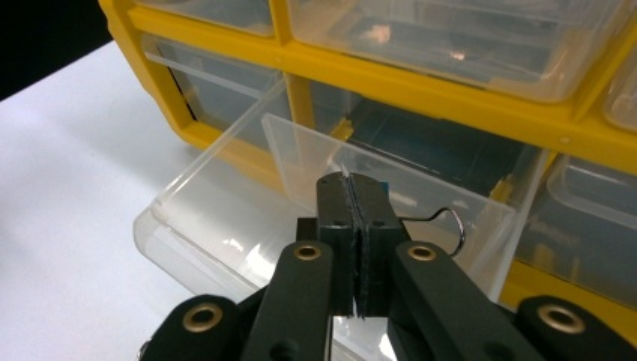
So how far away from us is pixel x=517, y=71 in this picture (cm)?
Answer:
10.9 centimeters.
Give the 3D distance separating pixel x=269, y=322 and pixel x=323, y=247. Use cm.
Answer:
2.4 centimeters.
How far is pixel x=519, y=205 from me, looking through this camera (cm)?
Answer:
11.6 centimeters.
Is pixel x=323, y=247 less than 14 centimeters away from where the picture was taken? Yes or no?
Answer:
Yes.
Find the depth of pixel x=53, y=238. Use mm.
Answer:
247 millimeters.
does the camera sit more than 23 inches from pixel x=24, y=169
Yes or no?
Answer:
No.
